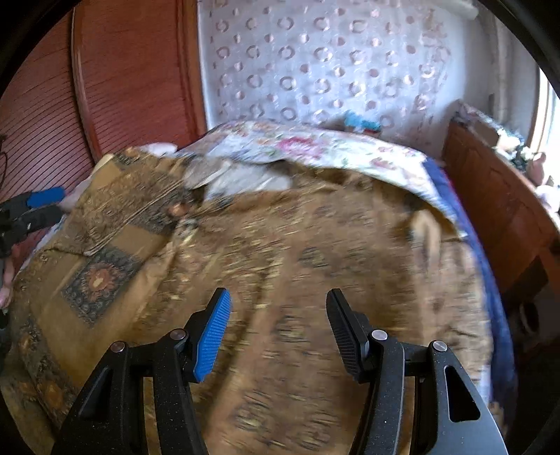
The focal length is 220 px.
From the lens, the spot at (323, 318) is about 6.6 inches away.
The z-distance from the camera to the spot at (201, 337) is 2.9 inches.
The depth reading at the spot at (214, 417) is 4.3 inches.
